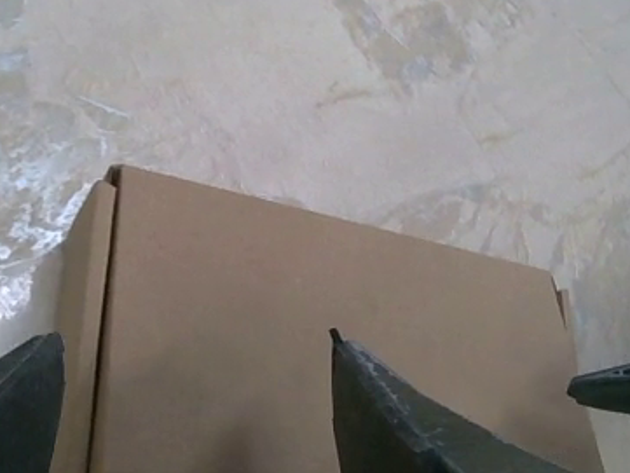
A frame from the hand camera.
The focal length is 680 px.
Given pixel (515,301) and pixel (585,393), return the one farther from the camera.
Pixel (515,301).
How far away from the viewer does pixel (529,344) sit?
Around 24.5 cm.
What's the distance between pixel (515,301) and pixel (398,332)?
Around 5.6 cm.
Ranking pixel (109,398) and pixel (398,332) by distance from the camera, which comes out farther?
Pixel (398,332).
